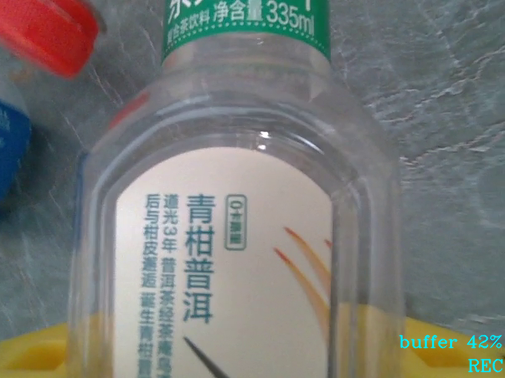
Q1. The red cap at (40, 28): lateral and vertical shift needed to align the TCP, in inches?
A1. Left by 2.0 inches, up by 3.0 inches

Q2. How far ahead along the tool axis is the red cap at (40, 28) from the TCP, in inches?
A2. 1.0 inches

